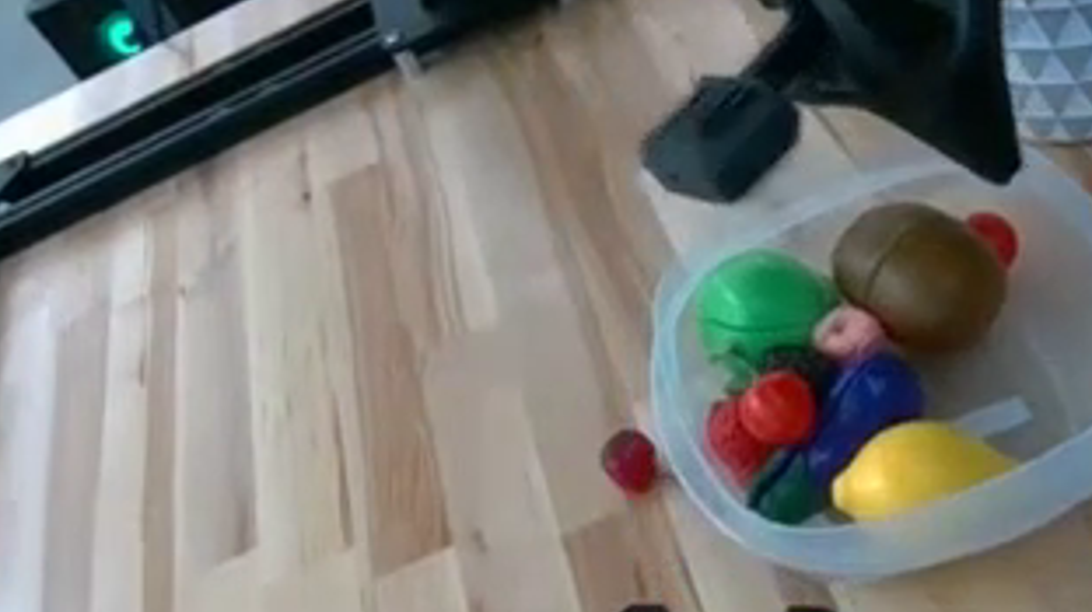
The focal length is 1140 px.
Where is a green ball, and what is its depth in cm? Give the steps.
Position in the image: (768, 299)
Edges: (701, 329), (824, 278)
Size in the image = √((824 - 701)² + (329 - 278)²) = 133 px
Physical size ≈ 5.0 cm
Depth = focal length × physical size / size in the image = 1140 × 5.0 / 133 = 42.9 cm
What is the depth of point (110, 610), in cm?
50.4
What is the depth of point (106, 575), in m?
0.517
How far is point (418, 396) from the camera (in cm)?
51.6
